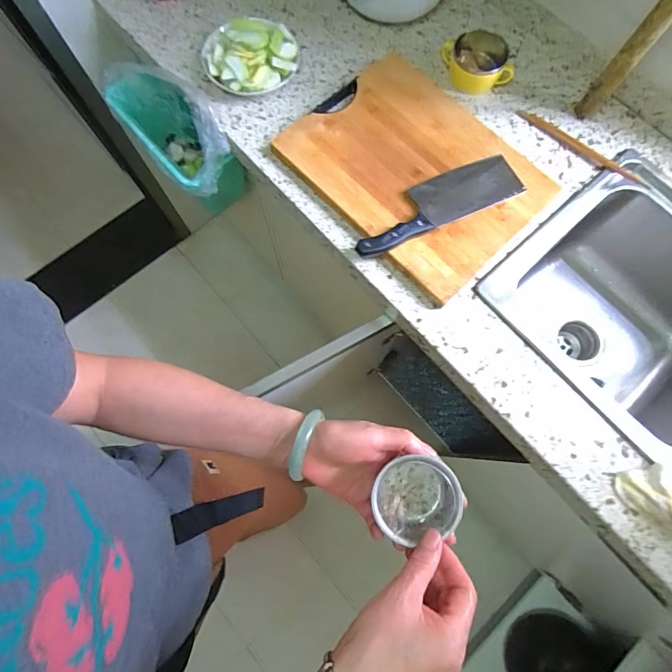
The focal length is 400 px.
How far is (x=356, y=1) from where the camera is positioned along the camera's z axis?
2.400 ft

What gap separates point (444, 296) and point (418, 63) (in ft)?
1.555

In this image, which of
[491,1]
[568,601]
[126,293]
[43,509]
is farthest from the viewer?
[126,293]

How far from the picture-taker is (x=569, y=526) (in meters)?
1.134

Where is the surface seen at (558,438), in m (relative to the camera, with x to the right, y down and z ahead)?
(0.315, 0.146, 0.568)

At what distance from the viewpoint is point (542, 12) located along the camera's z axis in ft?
2.432

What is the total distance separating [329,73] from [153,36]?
0.341 m

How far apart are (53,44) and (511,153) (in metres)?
0.907

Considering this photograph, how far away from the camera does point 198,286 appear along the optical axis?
1475 mm

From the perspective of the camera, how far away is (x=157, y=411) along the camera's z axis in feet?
1.226

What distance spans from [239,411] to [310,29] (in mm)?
760

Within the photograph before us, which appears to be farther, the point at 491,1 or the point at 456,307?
the point at 491,1

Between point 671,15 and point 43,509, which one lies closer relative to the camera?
point 43,509

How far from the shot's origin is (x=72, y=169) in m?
1.606

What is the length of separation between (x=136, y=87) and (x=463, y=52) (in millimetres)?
621

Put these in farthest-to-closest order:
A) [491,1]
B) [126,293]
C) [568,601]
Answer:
[126,293]
[568,601]
[491,1]

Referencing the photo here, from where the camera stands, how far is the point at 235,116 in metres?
0.712

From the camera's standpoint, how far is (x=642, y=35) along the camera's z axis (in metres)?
0.571

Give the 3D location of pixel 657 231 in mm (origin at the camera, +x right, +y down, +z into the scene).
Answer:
(586, -191, 730)

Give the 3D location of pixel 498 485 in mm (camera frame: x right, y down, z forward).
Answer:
(510, 472, 1259)

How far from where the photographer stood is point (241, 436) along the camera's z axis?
0.374m

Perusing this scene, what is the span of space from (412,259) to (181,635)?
1.814 ft
